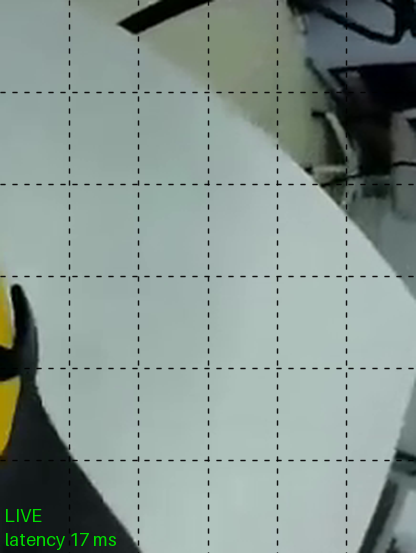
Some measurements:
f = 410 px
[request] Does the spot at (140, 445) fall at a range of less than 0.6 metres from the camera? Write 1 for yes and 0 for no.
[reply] 1
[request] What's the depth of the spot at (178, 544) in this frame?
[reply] 0.26 metres
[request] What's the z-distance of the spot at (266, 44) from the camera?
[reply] 1.54 metres
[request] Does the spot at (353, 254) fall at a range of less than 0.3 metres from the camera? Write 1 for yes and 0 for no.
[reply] 0
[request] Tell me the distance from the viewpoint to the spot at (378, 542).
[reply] 1.64 metres
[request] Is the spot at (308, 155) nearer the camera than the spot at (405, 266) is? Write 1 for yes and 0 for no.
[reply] 1
